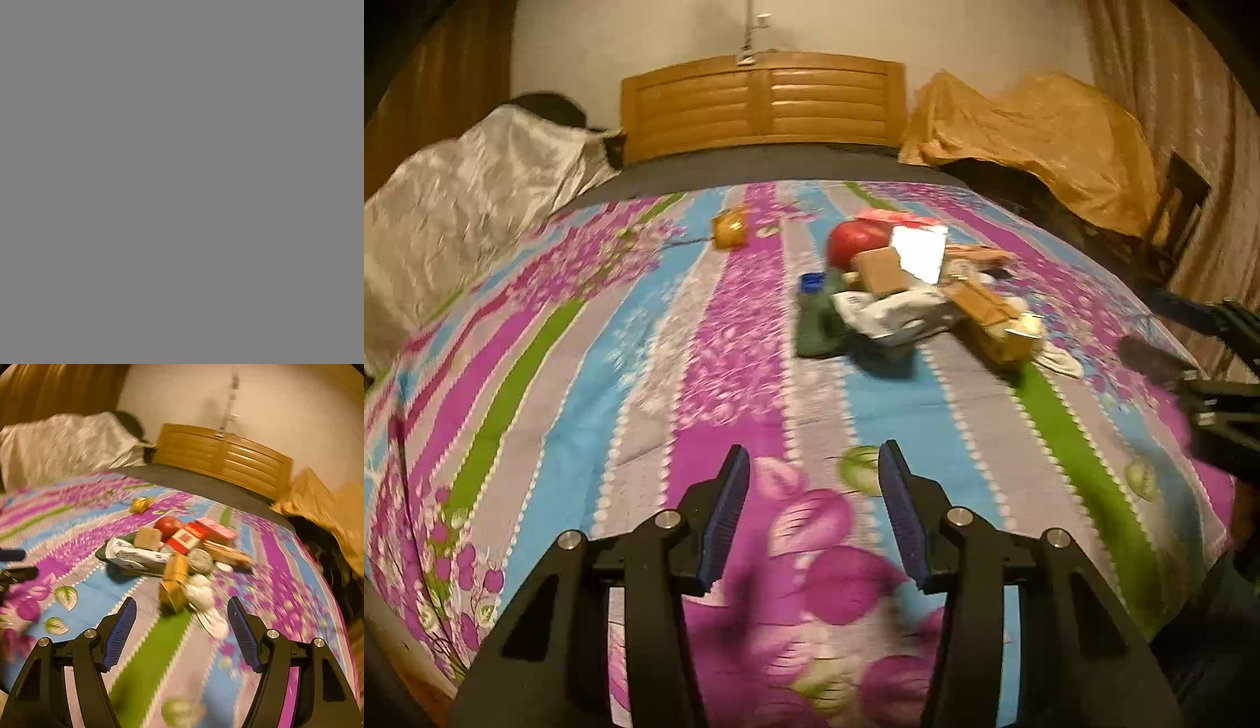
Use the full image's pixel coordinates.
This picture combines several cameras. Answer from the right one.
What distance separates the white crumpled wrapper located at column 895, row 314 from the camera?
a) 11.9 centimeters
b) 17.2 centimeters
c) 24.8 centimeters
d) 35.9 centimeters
c
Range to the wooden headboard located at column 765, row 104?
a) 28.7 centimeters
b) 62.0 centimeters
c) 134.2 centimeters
c
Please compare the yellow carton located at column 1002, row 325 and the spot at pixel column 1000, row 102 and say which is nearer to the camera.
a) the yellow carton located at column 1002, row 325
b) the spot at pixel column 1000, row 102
a
